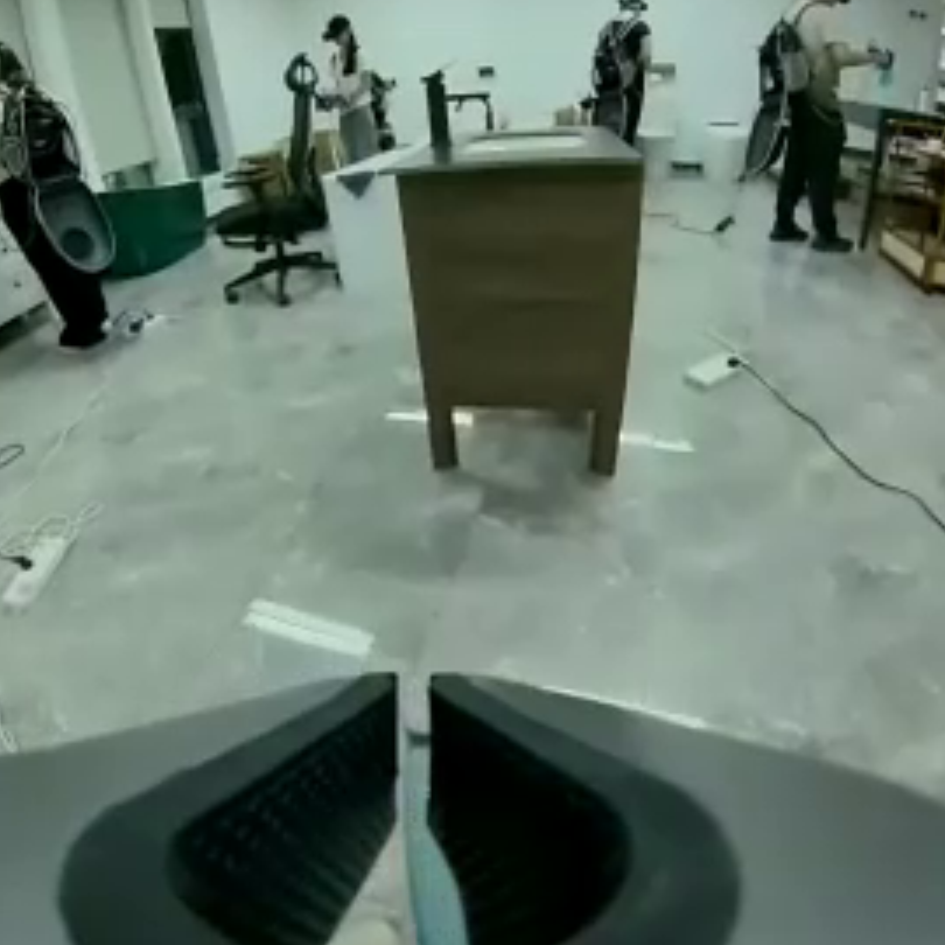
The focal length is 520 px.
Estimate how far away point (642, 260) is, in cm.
250.4
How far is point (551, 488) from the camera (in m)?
1.246
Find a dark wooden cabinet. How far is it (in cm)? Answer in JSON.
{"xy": [519, 285], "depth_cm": 103.0}
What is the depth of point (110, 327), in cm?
252.6
